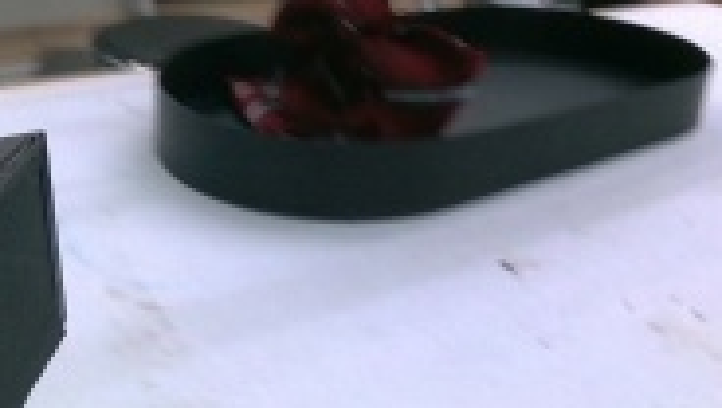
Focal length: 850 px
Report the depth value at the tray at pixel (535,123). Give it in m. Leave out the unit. 0.330
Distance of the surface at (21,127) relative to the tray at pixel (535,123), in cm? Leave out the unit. 21.8
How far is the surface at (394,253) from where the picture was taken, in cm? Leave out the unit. 28.8
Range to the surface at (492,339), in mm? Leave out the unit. 246
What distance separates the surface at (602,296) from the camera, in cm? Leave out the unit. 27.0
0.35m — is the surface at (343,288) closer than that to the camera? Yep.
